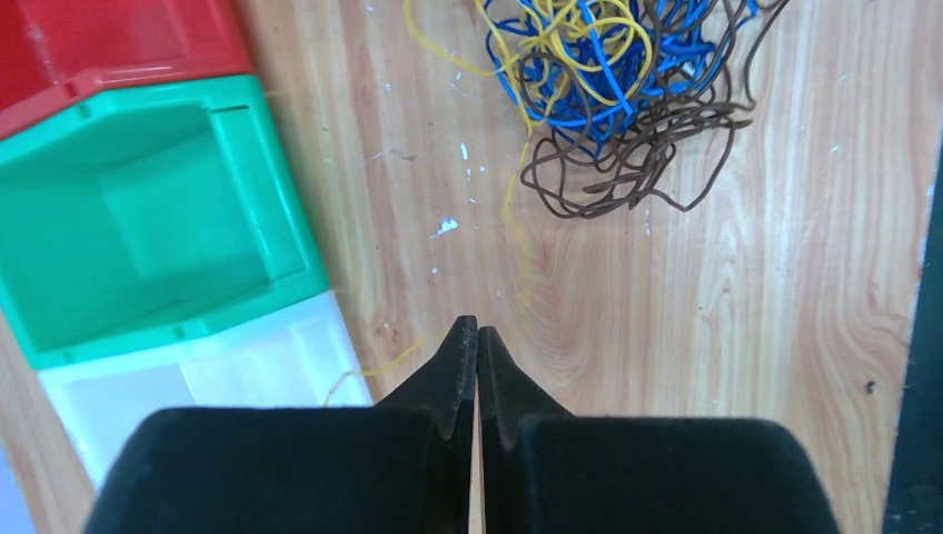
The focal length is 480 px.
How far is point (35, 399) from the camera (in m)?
0.423
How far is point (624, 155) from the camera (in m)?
0.228
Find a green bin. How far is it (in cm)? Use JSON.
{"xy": [158, 249], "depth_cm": 33.3}
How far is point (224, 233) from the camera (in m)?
0.314
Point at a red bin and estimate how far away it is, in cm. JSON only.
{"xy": [83, 47], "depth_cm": 30.3}
